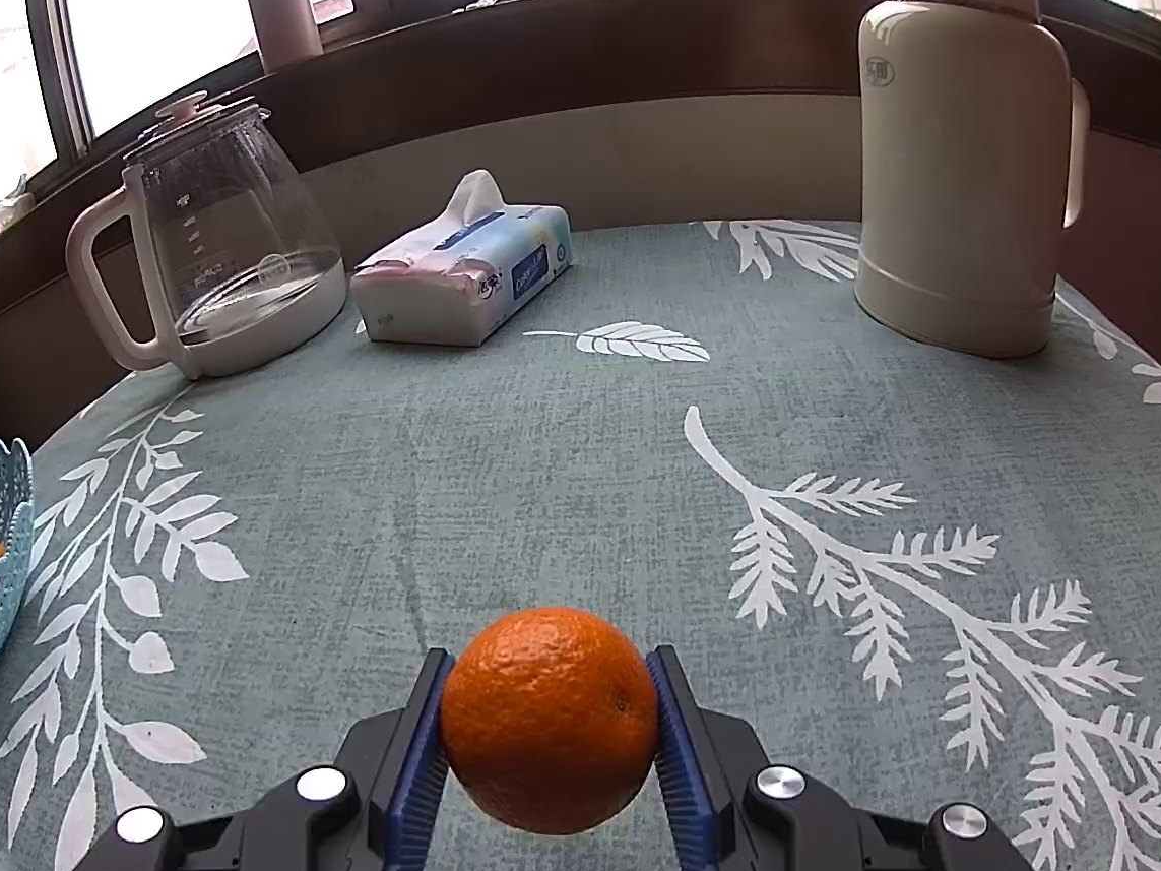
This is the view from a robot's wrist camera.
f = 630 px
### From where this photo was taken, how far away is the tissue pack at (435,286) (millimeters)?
~334 mm

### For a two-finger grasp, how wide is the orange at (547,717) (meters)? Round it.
~0.04 m

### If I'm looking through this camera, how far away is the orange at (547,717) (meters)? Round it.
~0.09 m

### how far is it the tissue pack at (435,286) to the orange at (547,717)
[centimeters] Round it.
~30 cm

